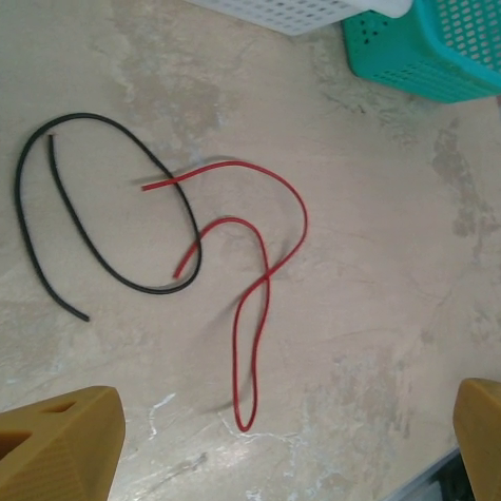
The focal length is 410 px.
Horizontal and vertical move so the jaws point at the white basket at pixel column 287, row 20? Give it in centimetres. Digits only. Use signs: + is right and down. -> [0.2, -9.5]
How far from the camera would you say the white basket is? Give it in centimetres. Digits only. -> 34.3
